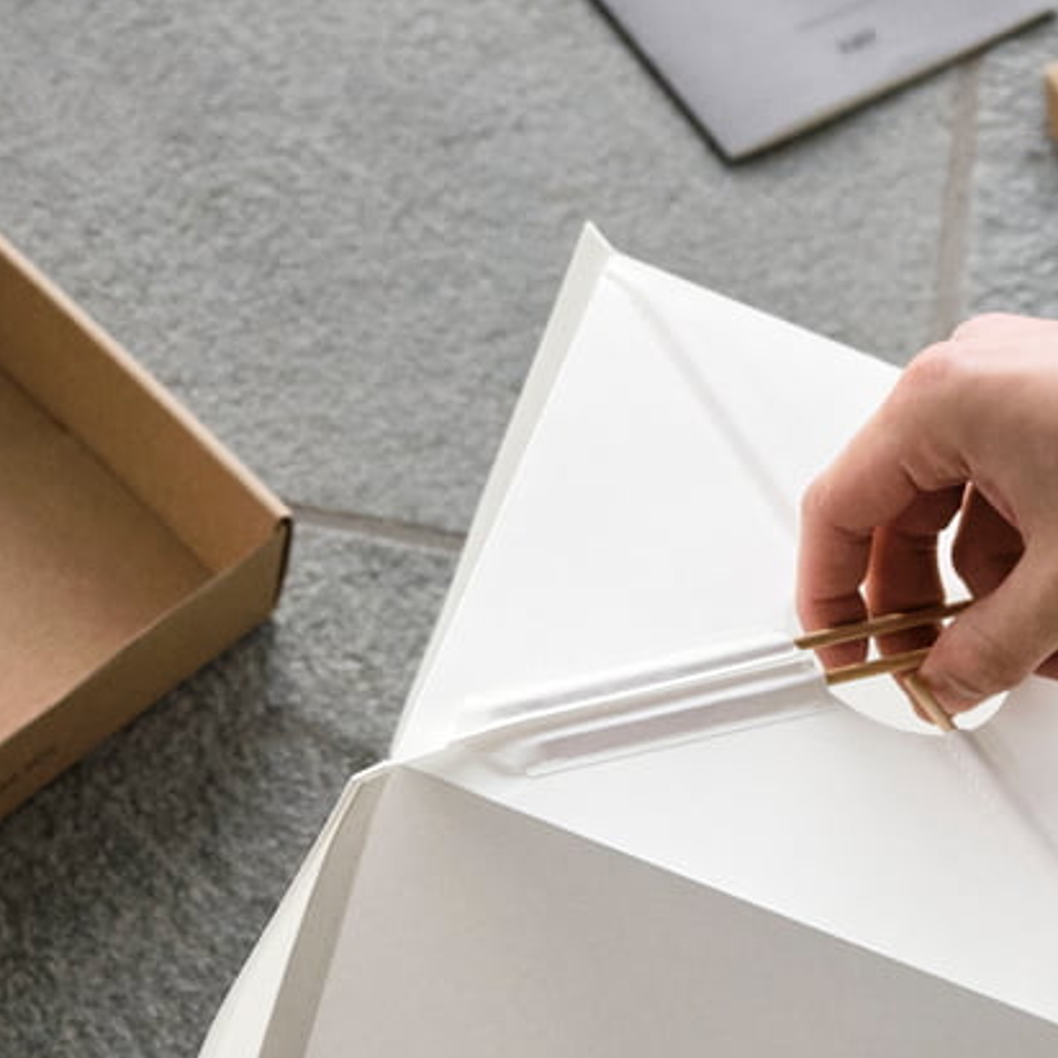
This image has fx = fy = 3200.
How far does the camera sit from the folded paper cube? 35.5 in
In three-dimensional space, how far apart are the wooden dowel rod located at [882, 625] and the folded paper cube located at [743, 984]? 4.5 in
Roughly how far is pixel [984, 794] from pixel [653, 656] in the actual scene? 4.1 in
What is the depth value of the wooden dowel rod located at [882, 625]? 36.7 in
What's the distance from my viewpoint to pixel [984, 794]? 36.5 in
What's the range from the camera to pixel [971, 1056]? 35.7 in
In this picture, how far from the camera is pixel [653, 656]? 35.9 in
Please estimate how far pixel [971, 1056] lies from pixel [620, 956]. 4.1 in
